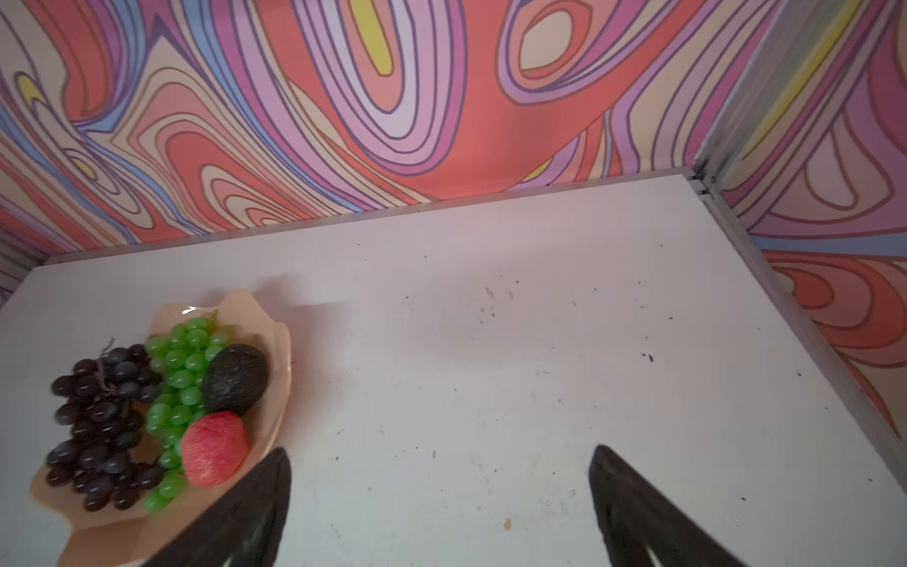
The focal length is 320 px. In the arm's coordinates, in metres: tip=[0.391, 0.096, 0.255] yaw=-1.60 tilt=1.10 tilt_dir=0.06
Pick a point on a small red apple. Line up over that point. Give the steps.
Small red apple: at (215, 443)
Where the gripper would land: (476, 504)
Gap right in the picture ≈ -0.235 m
Gap up in the picture ≈ 0.045 m
Picture right, in the arm's axes = (cos(yaw), sin(yaw)) = (cos(-1.60), sin(-1.60)) = (-0.029, -1.000)
Picture up, in the arm's axes = (-sin(yaw), cos(yaw)) = (1.000, -0.029)
Move = gap right × picture right + gap up × picture up = -0.235 × (-0.029, -1.000) + 0.045 × (1.000, -0.029) = (0.052, 0.234) m
Target = tip + move = (0.391, 0.096) + (0.052, 0.234) = (0.443, 0.330) m
Distance to move = √(0.052² + 0.234²) = 0.240 m
Already lined up (within 0.02 m)? 0.240 ≥ 0.02, so no
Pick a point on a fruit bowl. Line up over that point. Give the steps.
Fruit bowl: at (115, 536)
Where the gripper would land: (476, 504)
Gap right in the picture ≈ -0.323 m
Gap up in the picture ≈ -0.021 m
Picture right, in the arm's axes = (cos(yaw), sin(yaw)) = (cos(-1.60), sin(-1.60)) = (-0.029, -1.000)
Picture up, in the arm's axes = (-sin(yaw), cos(yaw)) = (1.000, -0.029)
Move = gap right × picture right + gap up × picture up = -0.323 × (-0.029, -1.000) + (-0.021) × (1.000, -0.029) = (-0.012, 0.324) m
Target = tip + move = (0.391, 0.096) + (-0.012, 0.324) = (0.379, 0.420) m
Distance to move = √((-0.012)² + 0.324²) = 0.324 m
Already lined up (within 0.02 m)? 0.324 ≥ 0.02, so no
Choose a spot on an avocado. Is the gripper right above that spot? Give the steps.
Avocado: at (234, 386)
Where the gripper would land: (476, 504)
Gap right in the picture ≈ -0.239 m
Gap up in the picture ≈ 0.096 m
Picture right, in the arm's axes = (cos(yaw), sin(yaw)) = (cos(-1.60), sin(-1.60)) = (-0.029, -1.000)
Picture up, in the arm's axes = (-sin(yaw), cos(yaw)) = (1.000, -0.029)
Move = gap right × picture right + gap up × picture up = -0.239 × (-0.029, -1.000) + 0.096 × (1.000, -0.029) = (0.103, 0.236) m
Target = tip + move = (0.391, 0.096) + (0.103, 0.236) = (0.494, 0.332) m
Distance to move = √(0.103² + 0.236²) = 0.257 m
Lined up (within 0.02 m)? 0.257 ≥ 0.02, so no
